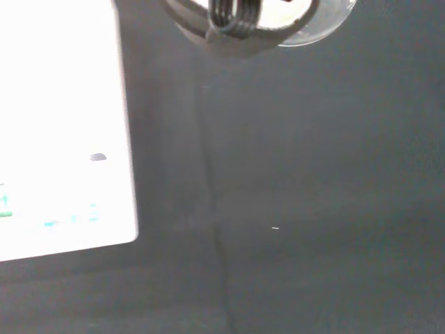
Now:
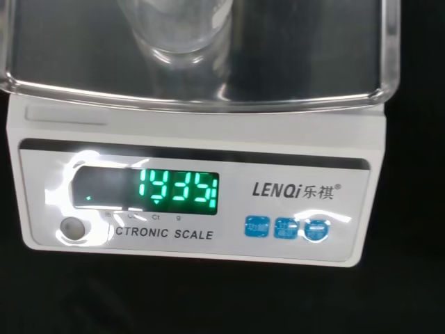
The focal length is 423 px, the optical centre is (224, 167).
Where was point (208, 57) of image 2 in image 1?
out of view
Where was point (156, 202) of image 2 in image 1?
out of view
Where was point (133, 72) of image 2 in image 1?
out of view
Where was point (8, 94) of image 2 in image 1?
out of view
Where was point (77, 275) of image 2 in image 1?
out of view
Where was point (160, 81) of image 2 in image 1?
out of view
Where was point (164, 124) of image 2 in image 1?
out of view
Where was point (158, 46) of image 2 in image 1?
out of view
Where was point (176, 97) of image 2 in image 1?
out of view
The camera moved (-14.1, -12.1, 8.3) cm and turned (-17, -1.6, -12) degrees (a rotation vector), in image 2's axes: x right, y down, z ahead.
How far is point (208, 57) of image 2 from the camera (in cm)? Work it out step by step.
Match in image 1: out of view, so can't triangulate
Estimated depth: about 20.3 cm
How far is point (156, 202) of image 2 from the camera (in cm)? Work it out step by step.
Match in image 1: out of view, so can't triangulate
Estimated depth: about 23.0 cm
